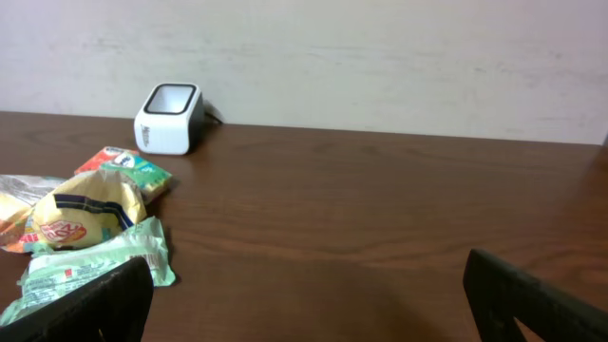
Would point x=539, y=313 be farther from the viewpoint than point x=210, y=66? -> no
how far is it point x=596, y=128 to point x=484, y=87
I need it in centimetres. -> The distance separating point x=596, y=128 and point x=484, y=87 is roughly 23.7 cm.
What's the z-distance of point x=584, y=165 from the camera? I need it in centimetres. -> Point x=584, y=165 sits 51.6 cm from the camera.
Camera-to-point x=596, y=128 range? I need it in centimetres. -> Along the camera's viewing axis, point x=596, y=128 is 58.2 cm out.
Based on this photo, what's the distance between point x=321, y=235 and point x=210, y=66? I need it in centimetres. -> The distance of point x=321, y=235 from point x=210, y=66 is about 39.7 cm.
